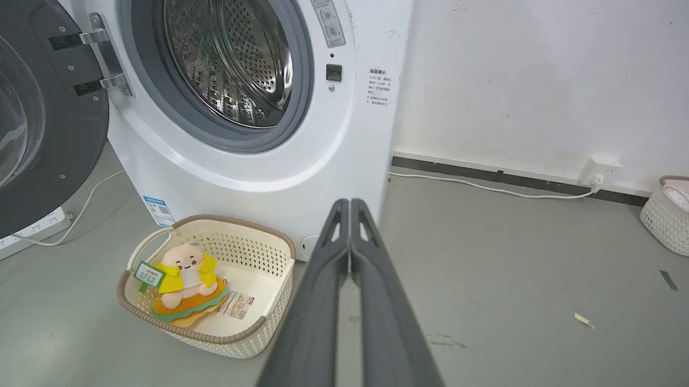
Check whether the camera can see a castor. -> No.
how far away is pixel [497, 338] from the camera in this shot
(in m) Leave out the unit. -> 0.546
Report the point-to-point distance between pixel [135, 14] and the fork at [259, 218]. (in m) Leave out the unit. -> Not found.
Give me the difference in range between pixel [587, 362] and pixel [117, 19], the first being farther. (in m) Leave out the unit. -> 0.098
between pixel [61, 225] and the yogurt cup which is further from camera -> Can't see any yogurt cup.
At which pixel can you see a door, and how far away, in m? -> [48, 118], 0.393m
